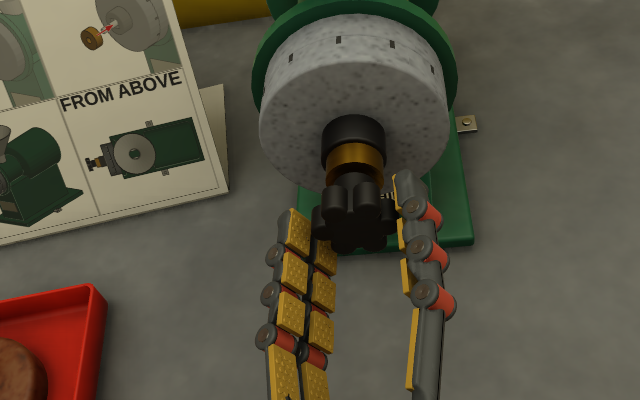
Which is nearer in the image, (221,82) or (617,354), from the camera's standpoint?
(617,354)

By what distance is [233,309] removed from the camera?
1.870 ft

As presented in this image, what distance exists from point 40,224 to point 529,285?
507mm

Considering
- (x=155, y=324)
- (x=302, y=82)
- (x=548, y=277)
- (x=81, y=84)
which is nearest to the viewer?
(x=302, y=82)

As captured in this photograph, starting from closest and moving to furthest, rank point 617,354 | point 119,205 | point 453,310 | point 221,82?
point 453,310, point 617,354, point 119,205, point 221,82

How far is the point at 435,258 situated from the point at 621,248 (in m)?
0.315

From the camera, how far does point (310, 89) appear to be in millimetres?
370

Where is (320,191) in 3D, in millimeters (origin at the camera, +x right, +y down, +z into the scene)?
(0, -6, 443)

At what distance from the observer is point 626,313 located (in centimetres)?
49.8

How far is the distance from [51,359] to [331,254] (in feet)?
1.102

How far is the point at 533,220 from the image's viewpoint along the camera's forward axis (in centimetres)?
57.2

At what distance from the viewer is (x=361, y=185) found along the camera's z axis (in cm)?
34.1

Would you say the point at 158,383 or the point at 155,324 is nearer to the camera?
the point at 158,383

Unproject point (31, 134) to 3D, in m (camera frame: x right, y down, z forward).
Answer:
(-0.299, -0.068, 0.634)

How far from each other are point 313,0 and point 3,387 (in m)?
0.420

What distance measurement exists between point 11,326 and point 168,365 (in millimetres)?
178

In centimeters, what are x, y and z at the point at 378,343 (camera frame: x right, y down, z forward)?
(5.0, 12.2, 52.1)

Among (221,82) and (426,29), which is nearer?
(426,29)

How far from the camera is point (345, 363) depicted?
1.691ft

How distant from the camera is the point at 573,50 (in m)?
0.711

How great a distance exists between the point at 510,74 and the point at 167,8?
0.387 meters

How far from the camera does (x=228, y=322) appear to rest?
56.2 cm

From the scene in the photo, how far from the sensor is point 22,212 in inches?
26.03
